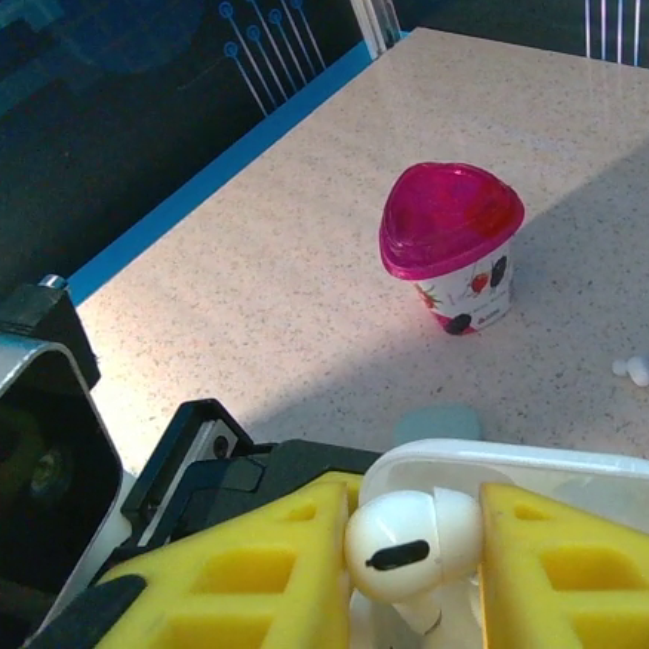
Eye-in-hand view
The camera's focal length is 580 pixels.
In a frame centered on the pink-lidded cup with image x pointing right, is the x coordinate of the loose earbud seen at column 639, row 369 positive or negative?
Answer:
positive
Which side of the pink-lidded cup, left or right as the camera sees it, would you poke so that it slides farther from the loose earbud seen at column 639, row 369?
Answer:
right
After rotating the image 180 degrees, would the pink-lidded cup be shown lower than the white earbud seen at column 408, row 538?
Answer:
yes
